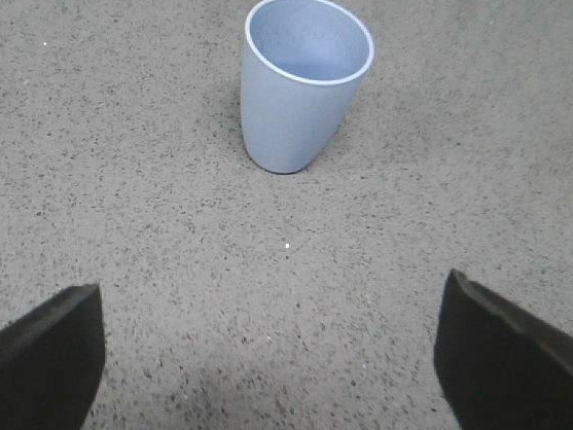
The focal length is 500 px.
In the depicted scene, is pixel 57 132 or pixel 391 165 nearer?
pixel 57 132

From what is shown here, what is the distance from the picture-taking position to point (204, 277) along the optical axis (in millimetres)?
319

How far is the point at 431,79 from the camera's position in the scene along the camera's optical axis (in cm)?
46.2

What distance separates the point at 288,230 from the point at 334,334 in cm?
7.6

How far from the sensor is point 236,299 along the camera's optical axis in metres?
0.32

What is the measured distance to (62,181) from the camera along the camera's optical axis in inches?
13.13

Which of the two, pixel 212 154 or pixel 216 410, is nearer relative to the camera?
pixel 216 410

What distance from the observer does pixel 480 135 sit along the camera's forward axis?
1.426ft

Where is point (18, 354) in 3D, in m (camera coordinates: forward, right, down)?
(0.073, -0.039, 0.020)

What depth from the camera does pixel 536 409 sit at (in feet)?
0.25

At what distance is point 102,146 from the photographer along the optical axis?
13.94 inches

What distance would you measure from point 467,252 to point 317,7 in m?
0.20

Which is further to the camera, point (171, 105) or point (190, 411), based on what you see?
point (171, 105)

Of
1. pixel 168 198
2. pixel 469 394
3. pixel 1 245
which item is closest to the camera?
pixel 469 394

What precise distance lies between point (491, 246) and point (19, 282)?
0.32 metres

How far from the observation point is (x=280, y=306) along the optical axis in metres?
0.32

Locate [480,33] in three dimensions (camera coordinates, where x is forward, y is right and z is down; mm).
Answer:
(515, 196, -184)

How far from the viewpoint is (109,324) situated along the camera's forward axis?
0.957 ft

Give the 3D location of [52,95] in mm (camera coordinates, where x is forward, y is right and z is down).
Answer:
(369, -173, -89)

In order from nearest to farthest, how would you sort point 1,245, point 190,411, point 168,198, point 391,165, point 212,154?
1. point 190,411
2. point 1,245
3. point 168,198
4. point 212,154
5. point 391,165

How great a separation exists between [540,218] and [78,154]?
1.136 ft

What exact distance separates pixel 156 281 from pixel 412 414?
17.0 centimetres

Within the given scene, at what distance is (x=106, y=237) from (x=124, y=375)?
0.09 meters
